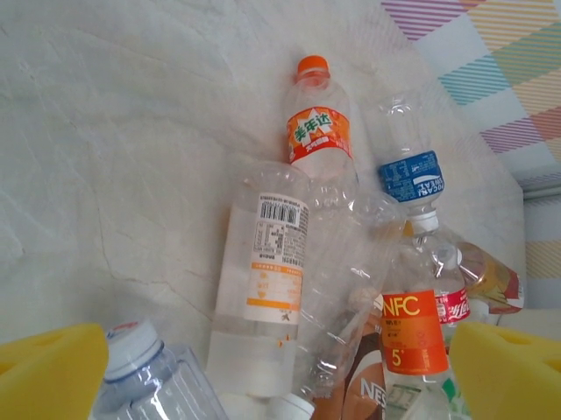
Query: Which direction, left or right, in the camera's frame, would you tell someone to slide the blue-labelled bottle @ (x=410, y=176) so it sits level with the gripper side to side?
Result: Left.
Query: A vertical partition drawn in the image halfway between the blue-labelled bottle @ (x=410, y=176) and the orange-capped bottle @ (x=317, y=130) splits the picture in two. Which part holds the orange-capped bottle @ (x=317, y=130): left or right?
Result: Left.
